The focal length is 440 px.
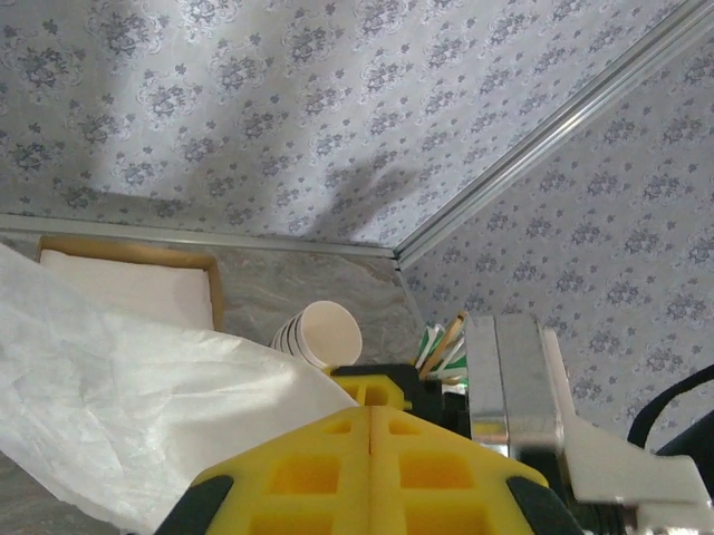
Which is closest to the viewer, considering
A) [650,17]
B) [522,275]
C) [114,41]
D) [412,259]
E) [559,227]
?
[114,41]

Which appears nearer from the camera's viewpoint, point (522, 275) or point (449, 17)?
point (449, 17)

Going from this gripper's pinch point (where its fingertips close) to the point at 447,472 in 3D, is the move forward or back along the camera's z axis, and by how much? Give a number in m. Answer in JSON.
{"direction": "back", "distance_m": 0.023}

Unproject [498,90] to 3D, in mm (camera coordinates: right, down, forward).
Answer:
(208, -272, 667)

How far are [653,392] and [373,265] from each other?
541 millimetres

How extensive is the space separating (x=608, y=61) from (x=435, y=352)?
53.7cm

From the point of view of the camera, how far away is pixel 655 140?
0.673 metres

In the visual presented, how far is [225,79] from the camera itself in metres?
0.502

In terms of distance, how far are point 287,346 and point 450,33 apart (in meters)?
0.438

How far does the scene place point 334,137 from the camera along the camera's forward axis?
2.121 ft

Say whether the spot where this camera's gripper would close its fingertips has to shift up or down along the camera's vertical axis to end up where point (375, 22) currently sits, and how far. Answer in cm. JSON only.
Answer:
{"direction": "up", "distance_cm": 31.7}

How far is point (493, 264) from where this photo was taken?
0.883m

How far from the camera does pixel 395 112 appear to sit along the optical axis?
639 millimetres

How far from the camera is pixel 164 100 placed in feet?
1.645

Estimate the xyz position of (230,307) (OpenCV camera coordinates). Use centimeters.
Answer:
(-20.5, 6.0, 67.8)

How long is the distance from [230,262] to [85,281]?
22.3 centimetres

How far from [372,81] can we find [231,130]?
7.70 inches

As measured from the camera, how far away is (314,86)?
1.807ft

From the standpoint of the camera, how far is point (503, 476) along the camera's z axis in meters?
0.062

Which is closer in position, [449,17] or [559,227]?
[449,17]

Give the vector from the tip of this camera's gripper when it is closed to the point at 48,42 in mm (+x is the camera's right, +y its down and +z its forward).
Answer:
(-297, -247, 315)

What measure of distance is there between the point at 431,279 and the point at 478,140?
13.63 inches

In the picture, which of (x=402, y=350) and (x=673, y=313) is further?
(x=402, y=350)

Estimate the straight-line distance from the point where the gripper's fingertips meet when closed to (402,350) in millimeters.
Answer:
777

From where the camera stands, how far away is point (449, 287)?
966mm

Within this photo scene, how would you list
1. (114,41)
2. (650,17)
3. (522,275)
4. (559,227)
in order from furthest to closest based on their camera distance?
(522,275) > (559,227) > (650,17) > (114,41)

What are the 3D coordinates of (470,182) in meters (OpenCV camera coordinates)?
(0.218, -0.174, 0.886)
